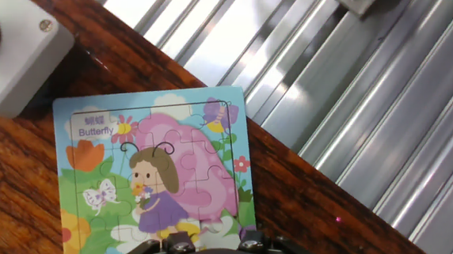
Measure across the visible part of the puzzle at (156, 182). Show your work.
Actual span: about 14.7 cm
Edges: (59, 190), (250, 175)
Span in the image = sqrt((250 - 59)^2 + (190 - 175)^2) = 192 px
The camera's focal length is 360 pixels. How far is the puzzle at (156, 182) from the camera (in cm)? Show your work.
Distance from the camera = focal length * actual span / span in the image = 360 * 14.7 / 192 = 27.6 cm
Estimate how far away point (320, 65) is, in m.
0.300
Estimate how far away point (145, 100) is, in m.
0.281
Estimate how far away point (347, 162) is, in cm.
29.7
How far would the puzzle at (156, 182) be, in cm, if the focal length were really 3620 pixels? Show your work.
Distance from the camera = focal length * actual span / span in the image = 3620 * 14.7 / 192 = 277.2 cm
